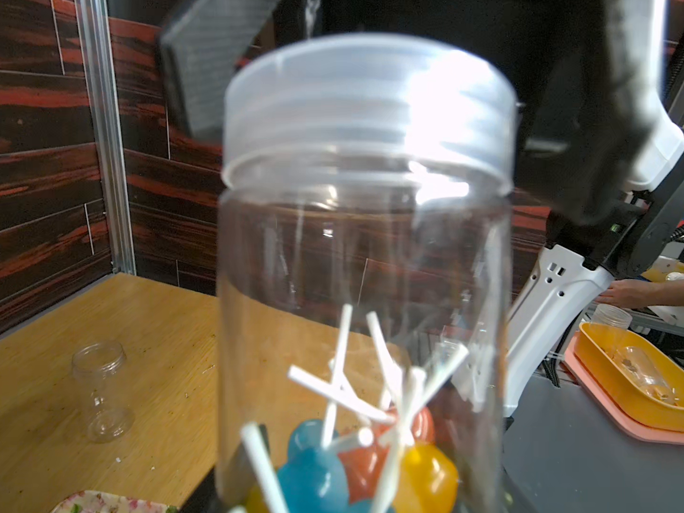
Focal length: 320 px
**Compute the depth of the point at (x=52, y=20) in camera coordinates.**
Roughly 55.2cm.

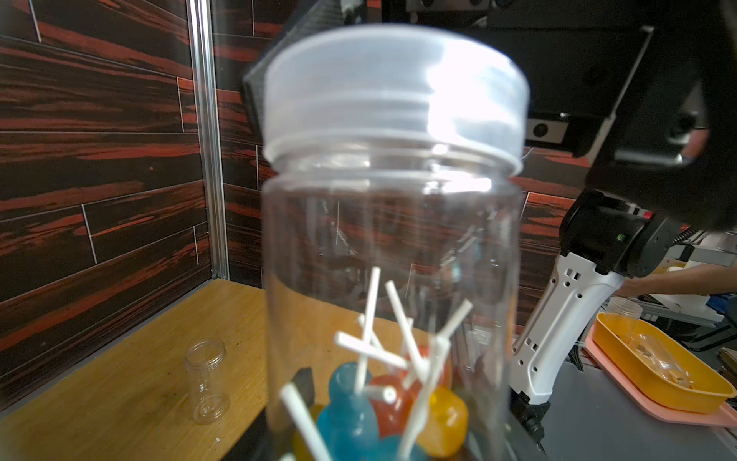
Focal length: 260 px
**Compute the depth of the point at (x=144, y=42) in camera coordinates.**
Roughly 51.2cm.

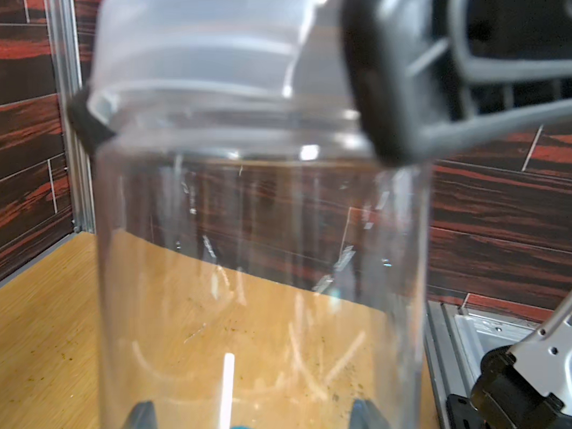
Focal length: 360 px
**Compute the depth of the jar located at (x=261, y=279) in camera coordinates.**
Roughly 6.1cm.

